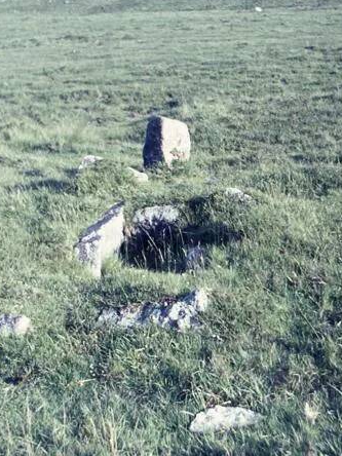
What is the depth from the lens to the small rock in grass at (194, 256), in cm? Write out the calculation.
Edges: (194, 245), (194, 270)
Physical size across the line of sight ≈ 24.5 cm
Size in the image = 270 - 245 = 25 px
Focal length ≈ 490 px
Distance = focal length * physical size / size in the image = 490 * 24.5 / 25 = 480.2 cm
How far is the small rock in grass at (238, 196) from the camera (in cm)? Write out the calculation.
Edges: (225, 189), (251, 202)
Physical size across the line of sight ≈ 33.7 cm
Size in the image = sqrt((251 - 225)^2 + (202 - 189)^2) = 29 px
Distance = focal length * physical size / size in the image = 490 * 33.7 / 29 = 569.4 cm
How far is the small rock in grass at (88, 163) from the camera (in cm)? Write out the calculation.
Edges: (78, 166), (103, 158)
Physical size across the line of sight ≈ 39.6 cm
Size in the image = sqrt((103 - 78)^2 + (166 - 158)^2) = 26 px
Distance = focal length * physical size / size in the image = 490 * 39.6 / 26 = 746.3 cm
